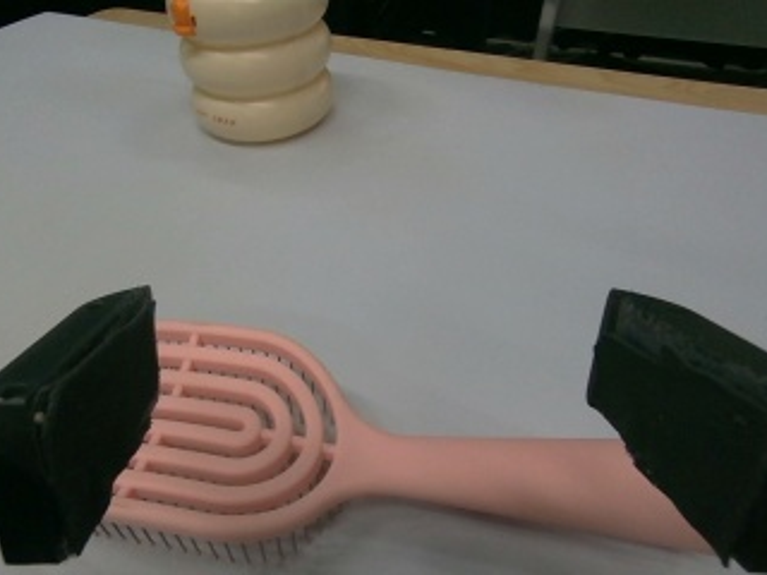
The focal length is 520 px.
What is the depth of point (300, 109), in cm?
34.6
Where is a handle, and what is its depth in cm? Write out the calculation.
Location: (566, 485)
Edge pixels: (527, 521), (541, 439)
Apparent size = √((541 - 527)² + (521 - 439)²) = 83 px
True size ≈ 2.4 cm
Distance from the camera = focal length · true size / apparent size = 520 · 2.4 / 83 = 15.0 cm
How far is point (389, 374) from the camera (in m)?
0.21
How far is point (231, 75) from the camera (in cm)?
32.1
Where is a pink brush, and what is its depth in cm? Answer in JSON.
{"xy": [260, 454], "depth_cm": 16.1}
